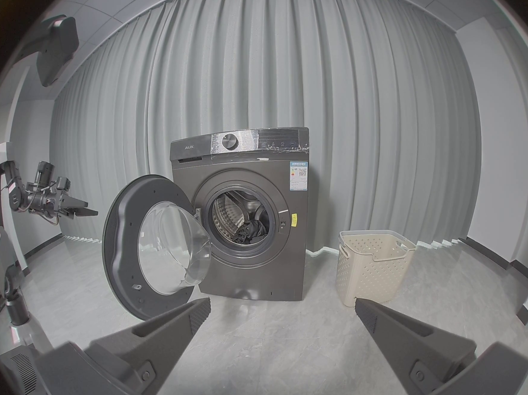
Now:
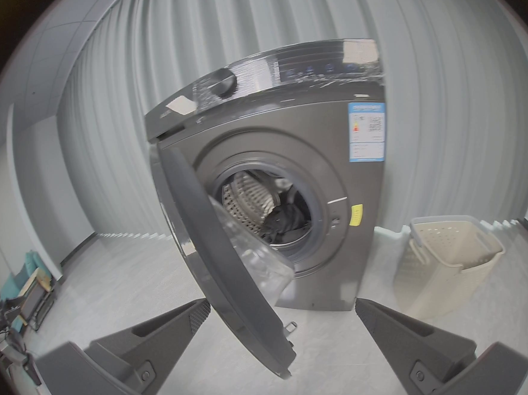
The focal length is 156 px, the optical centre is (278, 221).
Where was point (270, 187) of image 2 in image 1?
[243, 208]
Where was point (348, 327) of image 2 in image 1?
[299, 312]
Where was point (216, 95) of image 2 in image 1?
[225, 147]
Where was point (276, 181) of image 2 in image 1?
[248, 204]
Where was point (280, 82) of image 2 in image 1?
[258, 148]
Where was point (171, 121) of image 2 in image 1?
[192, 153]
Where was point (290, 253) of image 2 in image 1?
[254, 249]
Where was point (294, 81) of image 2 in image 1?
[265, 149]
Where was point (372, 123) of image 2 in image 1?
[301, 171]
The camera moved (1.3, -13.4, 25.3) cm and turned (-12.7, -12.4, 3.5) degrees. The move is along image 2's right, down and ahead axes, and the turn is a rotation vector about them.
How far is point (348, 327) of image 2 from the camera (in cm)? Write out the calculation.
Same point in image 1: (299, 312)
Lens distortion: too large to triangulate
Depth ≈ 51.6 cm
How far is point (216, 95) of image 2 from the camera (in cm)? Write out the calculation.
Same point in image 1: (225, 147)
Lens distortion: too large to triangulate
Depth ≈ 24.9 cm
